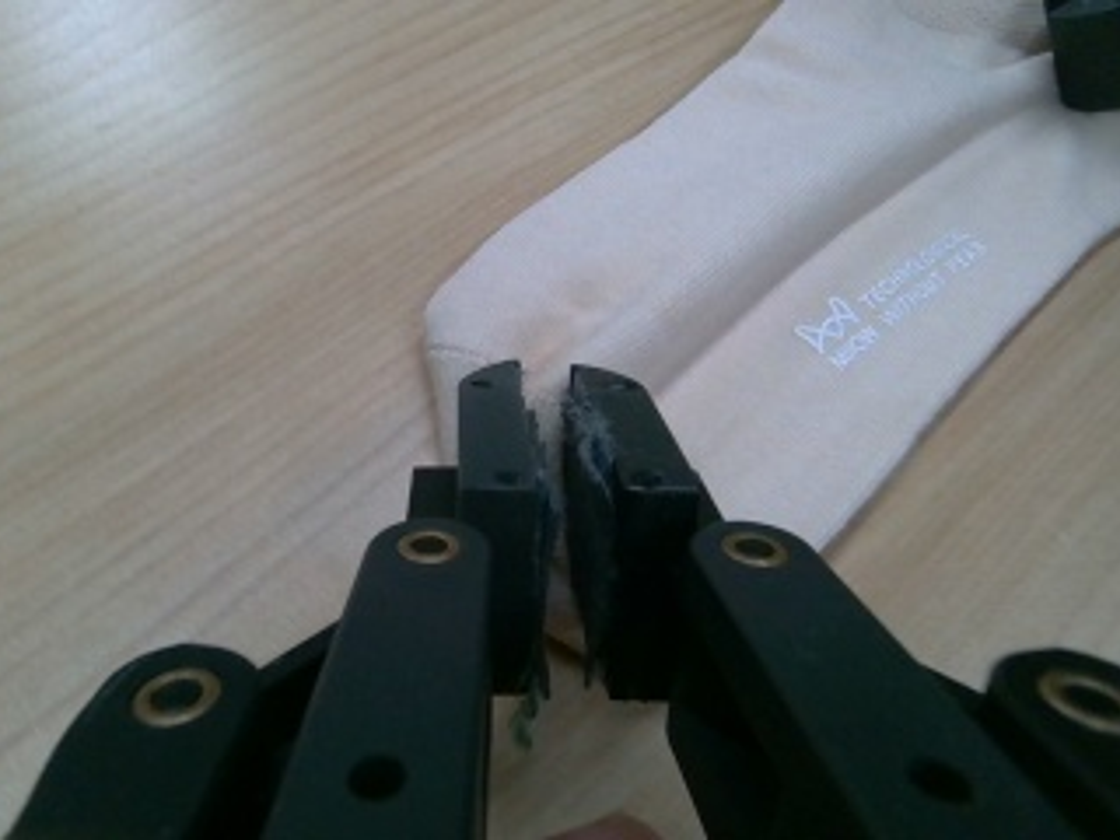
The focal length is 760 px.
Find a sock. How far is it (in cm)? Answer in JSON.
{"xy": [806, 250], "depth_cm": 12.5}
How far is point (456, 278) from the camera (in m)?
0.127
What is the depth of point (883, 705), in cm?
5.2
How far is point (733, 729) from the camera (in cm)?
6.5
